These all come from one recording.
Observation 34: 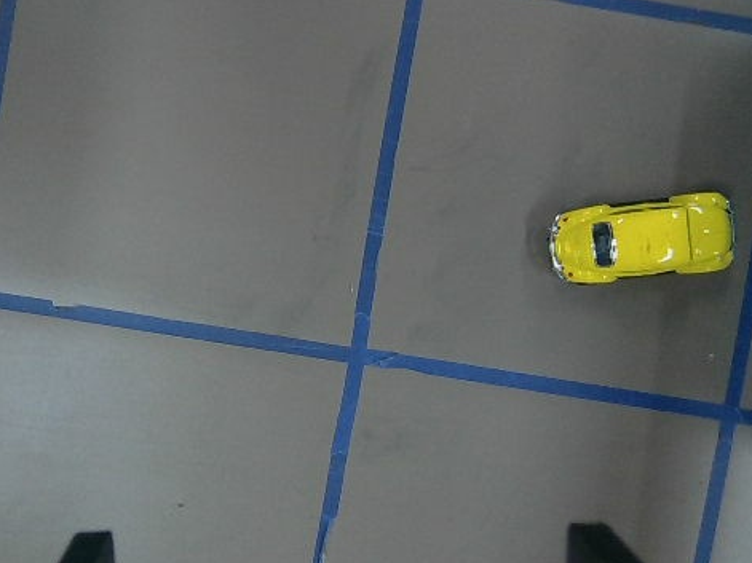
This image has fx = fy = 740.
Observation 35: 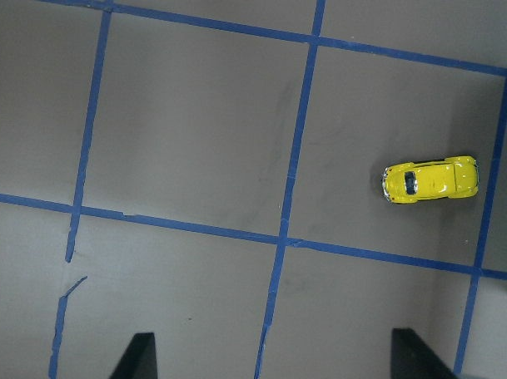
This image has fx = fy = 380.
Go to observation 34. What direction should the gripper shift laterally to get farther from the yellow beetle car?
Left
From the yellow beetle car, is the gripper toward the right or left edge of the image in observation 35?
Left
